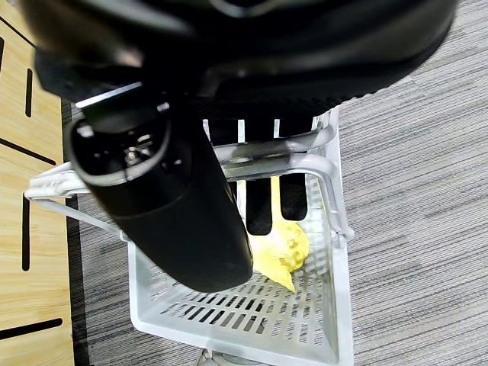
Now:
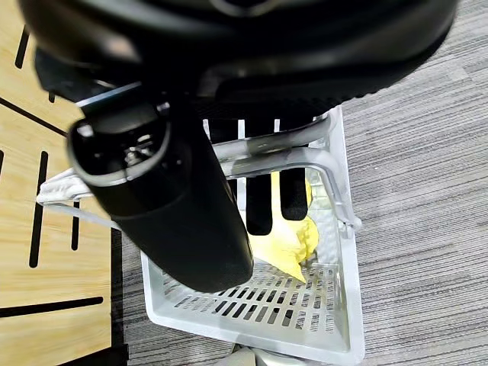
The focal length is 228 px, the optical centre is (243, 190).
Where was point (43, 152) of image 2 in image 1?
out of view
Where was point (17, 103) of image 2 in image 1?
out of view
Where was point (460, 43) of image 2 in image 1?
hidden
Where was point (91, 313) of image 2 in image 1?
[49, 337]
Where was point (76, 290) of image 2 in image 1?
[30, 314]
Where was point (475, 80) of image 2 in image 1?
[418, 82]
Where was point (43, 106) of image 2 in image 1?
out of view
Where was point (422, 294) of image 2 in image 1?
[380, 284]
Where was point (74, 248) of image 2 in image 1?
[25, 268]
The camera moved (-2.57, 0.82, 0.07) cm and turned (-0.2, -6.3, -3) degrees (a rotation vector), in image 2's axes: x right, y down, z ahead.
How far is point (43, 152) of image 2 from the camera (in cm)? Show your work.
Match in image 1: out of view, so can't triangulate
Depth ≈ 56.1 cm
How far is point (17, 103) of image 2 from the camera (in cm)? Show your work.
Match in image 1: out of view, so can't triangulate
Depth ≈ 53.7 cm
